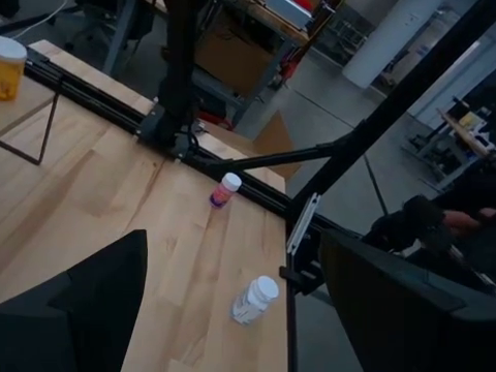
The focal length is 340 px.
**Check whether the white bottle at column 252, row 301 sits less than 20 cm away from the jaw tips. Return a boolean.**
false

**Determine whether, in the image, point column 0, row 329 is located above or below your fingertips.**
below

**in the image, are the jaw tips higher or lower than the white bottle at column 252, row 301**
higher

